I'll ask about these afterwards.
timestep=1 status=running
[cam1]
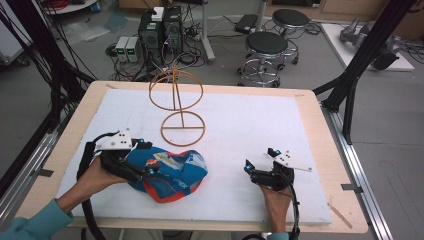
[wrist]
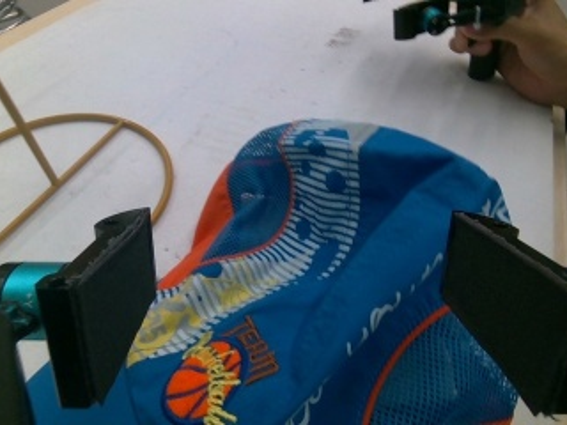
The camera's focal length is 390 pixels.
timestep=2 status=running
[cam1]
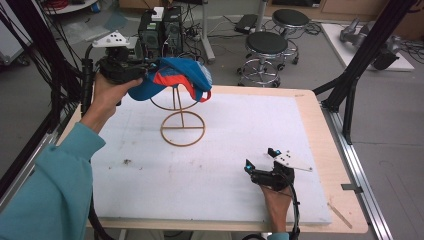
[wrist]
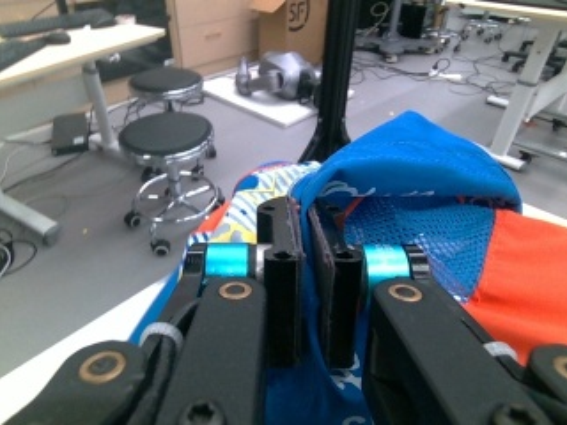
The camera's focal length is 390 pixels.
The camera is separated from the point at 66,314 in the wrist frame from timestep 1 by 6.2 centimetres.
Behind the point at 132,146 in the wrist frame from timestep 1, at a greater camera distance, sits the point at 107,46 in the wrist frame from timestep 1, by 9.1 centimetres.
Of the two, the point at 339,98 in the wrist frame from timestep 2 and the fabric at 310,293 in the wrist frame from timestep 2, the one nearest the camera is the fabric at 310,293 in the wrist frame from timestep 2.
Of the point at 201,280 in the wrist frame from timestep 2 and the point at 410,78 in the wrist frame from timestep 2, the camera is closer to the point at 201,280 in the wrist frame from timestep 2.
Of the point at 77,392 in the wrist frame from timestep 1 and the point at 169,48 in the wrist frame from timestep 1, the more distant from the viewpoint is the point at 169,48 in the wrist frame from timestep 1.
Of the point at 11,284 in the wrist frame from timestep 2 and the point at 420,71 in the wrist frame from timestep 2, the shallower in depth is the point at 11,284 in the wrist frame from timestep 2.
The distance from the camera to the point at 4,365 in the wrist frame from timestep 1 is 4.8 centimetres.
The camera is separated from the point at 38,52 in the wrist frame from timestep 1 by 36.9 centimetres.
